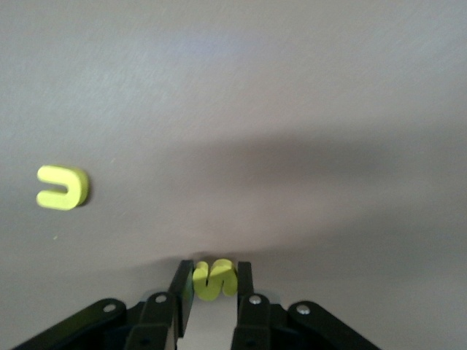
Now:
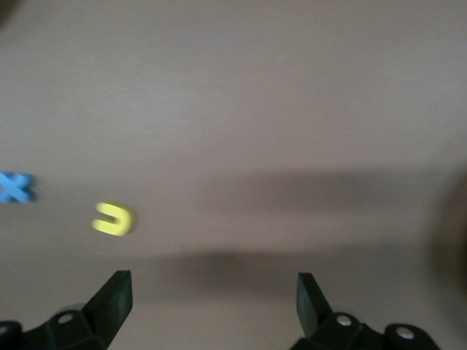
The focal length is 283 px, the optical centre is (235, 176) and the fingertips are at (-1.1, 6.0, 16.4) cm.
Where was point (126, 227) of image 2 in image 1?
[78, 197]
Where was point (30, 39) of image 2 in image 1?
out of view
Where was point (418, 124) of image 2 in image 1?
out of view
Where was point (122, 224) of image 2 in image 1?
[74, 193]
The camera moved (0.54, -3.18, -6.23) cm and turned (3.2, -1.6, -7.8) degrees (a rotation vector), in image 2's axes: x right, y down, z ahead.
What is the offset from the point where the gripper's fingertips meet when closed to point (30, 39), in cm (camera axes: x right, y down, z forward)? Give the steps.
In image 1: out of view, so can't triangulate
Estimated depth ~ 21.3 cm
Right of the camera ~ -15.6 cm
Down from the camera ~ -10.4 cm
From the fingertips = (right, down, depth) - fingertips = (-15.6, -10.4, 21.3) - (-1.1, 6.0, 16.4) = (-14.5, -16.4, 4.9) cm
Between the fingers? no
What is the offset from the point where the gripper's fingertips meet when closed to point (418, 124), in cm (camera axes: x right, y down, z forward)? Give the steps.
In image 1: out of view, so can't triangulate
Estimated depth ~ 20.2 cm
Right of the camera = (x - centre x) * depth / focal length = (418 - 235) * 20.2 / 283 = 13.1 cm
Down from the camera = (y - centre y) * depth / focal length = (124 - 176) * 20.2 / 283 = -3.7 cm
From the fingertips = (right, down, depth) - fingertips = (13.1, -3.7, 20.2) - (-1.1, 6.0, 16.4) = (14.2, -9.7, 3.8) cm
Between the fingers? no
